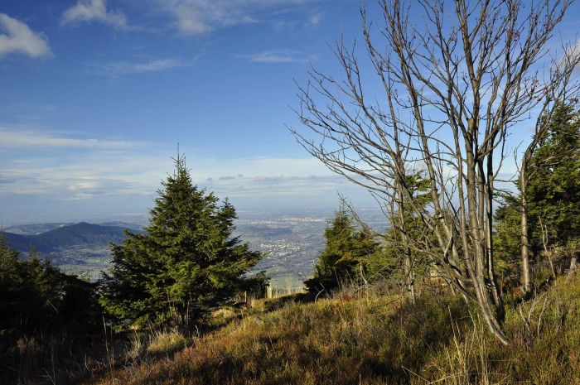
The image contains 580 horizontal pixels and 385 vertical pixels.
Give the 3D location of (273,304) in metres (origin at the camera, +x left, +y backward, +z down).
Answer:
(0.78, -14.62, 5.39)

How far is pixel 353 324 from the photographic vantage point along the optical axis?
4.62 metres

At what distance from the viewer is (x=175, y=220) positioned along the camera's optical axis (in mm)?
11797

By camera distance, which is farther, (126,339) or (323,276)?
(323,276)

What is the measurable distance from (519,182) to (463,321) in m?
2.17

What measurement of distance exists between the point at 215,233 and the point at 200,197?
6.31 ft

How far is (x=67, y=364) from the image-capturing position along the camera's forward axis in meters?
6.34

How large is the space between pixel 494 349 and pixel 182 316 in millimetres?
10710

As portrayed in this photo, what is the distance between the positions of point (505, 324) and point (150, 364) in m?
4.42

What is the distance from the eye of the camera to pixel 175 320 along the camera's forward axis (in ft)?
35.4

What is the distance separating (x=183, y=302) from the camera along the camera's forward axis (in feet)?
35.9

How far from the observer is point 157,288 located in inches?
428

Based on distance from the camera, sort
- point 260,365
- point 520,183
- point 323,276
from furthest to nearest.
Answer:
point 323,276 → point 520,183 → point 260,365

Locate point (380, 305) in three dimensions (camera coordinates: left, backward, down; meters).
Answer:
(-1.75, -5.86, 2.18)

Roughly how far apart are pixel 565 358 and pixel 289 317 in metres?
4.32

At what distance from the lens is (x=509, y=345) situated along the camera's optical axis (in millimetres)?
3006

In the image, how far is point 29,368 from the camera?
593 centimetres

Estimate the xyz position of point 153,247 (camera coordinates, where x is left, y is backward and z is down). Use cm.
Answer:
(518, -1154, 208)

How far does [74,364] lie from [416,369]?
6.23m

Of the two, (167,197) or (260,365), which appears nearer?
(260,365)

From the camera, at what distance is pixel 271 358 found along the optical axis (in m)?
3.67

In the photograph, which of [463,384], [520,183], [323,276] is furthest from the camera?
[323,276]

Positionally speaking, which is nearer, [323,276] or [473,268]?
[473,268]
